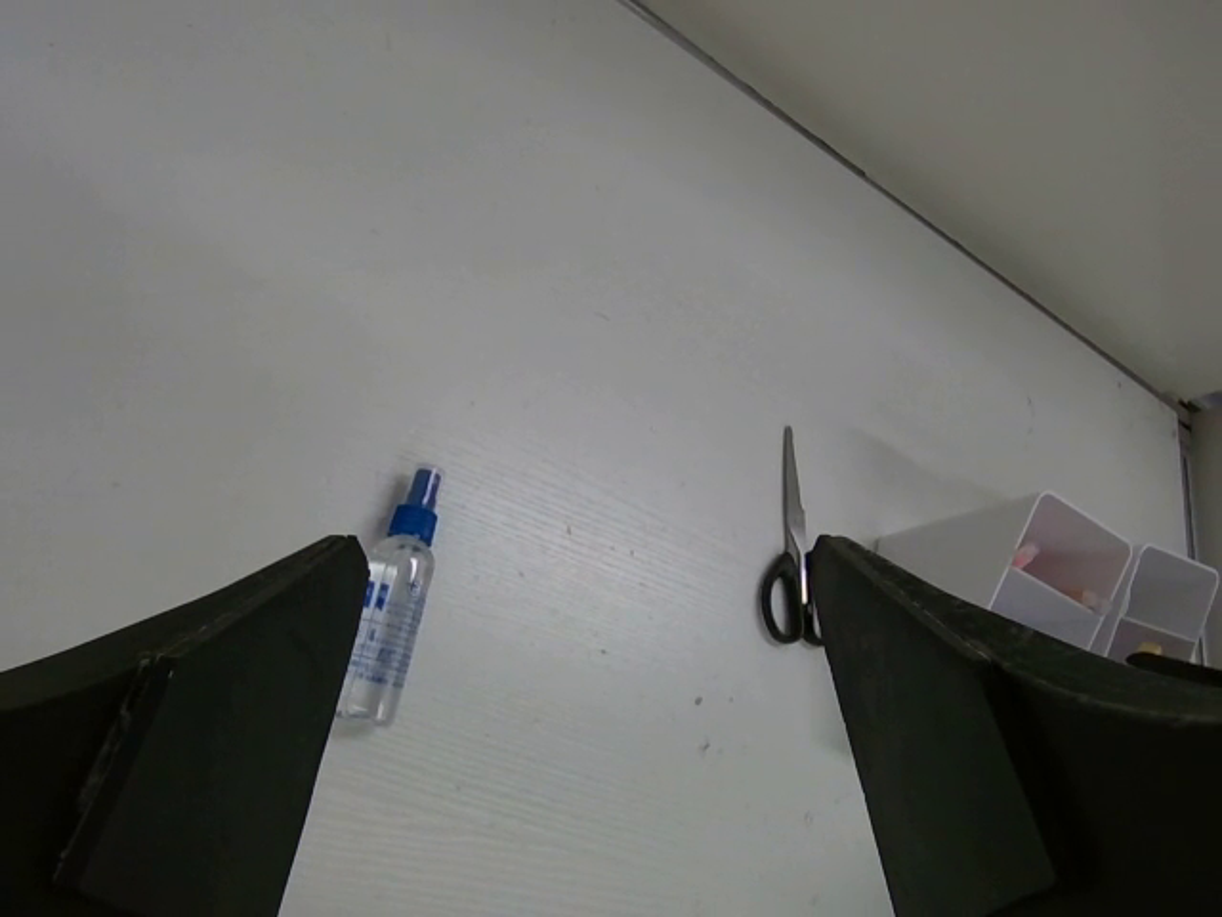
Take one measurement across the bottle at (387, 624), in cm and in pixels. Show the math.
Real size ≈ 12.7 cm
Opposite edges: (368, 719), (420, 466)
Apparent size = √((420 - 368)² + (719 - 466)²) = 258 px
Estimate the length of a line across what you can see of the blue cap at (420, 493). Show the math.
Real size ≈ 3.8 cm
Opposite edges: (410, 535), (427, 466)
Apparent size = √((427 - 410)² + (535 - 466)²) = 71 px
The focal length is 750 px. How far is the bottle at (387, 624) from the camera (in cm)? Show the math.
Depth = focal length × real size / apparent size = 750 × 12.7 / 258 = 36.9 cm
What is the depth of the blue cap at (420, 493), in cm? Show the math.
Depth = focal length × real size / apparent size = 750 × 3.8 / 71 = 40.1 cm
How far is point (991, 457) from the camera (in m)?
0.659
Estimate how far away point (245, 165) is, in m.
0.405
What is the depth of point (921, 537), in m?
0.522
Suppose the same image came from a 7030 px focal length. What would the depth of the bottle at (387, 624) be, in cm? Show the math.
Depth = focal length × real size / apparent size = 7030 × 12.7 / 258 = 346.1 cm
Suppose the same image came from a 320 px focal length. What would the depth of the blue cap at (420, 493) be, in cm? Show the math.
Depth = focal length × real size / apparent size = 320 × 3.8 / 71 = 17.1 cm
